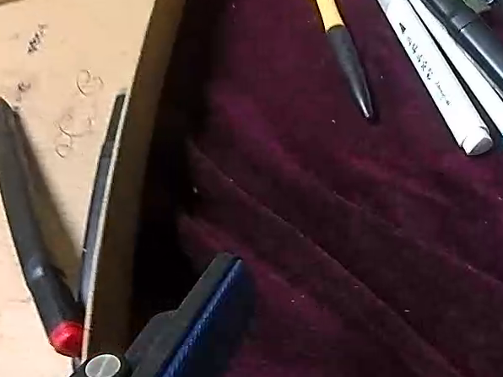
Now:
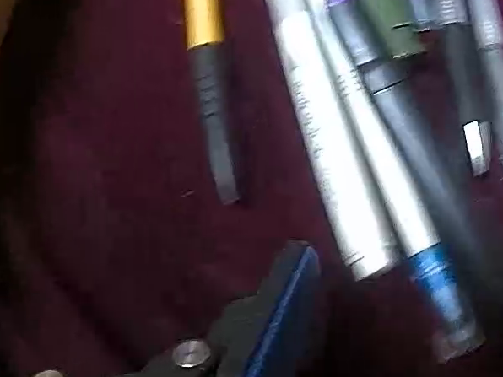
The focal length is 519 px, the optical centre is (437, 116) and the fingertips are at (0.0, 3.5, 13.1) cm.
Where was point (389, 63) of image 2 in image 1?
[467, 12]
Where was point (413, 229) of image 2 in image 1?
[501, 117]
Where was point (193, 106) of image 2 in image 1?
[334, 64]
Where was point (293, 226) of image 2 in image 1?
[415, 131]
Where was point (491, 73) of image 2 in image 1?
out of view
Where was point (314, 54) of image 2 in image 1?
[414, 21]
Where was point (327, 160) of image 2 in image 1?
[434, 81]
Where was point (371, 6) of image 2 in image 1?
out of view
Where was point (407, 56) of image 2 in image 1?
[479, 12]
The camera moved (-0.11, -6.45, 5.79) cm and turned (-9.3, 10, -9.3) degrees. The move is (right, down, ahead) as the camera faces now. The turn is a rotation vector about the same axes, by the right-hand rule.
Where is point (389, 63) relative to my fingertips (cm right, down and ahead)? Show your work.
Match in image 1: (467, 12)
Lens distortion: small
Without the rotation = (467, 12) rotated by (9.3, -10, 9.3) degrees = (400, -80)
Disparity in y = -80 - 63 = -143 px
Pixels from centre = -80 - 116 = -196 px
Depth = (focal length * move down - pixels from centre * move ahead) / disparity = (519 * (-6.45) - (-196) * 5.79) / (-143) = (-3347.55 - (-1134.84)) / (-143) = -2212.71 / (-143) = 15.5 cm
Right of the camera = (x - centre x) * depth / focal length = (389 - 437) * 15.5 / 519 = -1.4 cm
Down from the camera = (y - centre y) * depth / focal length = (63 - 116) * 15.5 / 519 = -1.6 cm
Offset = (right, down, depth) - fingertips = (-1.4, -1.6, 15.5) - (0.0, 3.5, 13.1) = (-1.4, -5.1, 2.4) cm
Is that point where the fingertips would close? no
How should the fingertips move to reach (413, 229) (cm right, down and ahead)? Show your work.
Match in image 1: (501, 117)
Lens distortion: small
Without the rotation = (501, 117) rotated by (9.3, -10, 9.3) degrees = (416, 36)
Disparity in y = 36 - 229 = -193 px
Pixels from centre = 36 - 116 = -80 px
Depth = (focal length * move down - pixels from centre * move ahead) / disparity = (519 * (-6.45) - (-80) * 5.79) / (-193) = (-3347.55 - (-463.2)) / (-193) = -2884.35 / (-193) = 14.9 cm
Right of the camera = (x - centre x) * depth / focal length = (413 - 437) * 14.9 / 519 = -0.7 cm
Down from the camera = (y - centre y) * depth / focal length = (229 - 116) * 14.9 / 519 = 3.2 cm
Offset = (right, down, depth) - fingertips = (-0.7, 3.2, 14.9) - (0.0, 3.5, 13.1) = (-0.7, -0.3, 1.8) cm
Is that point where the fingertips would close? no
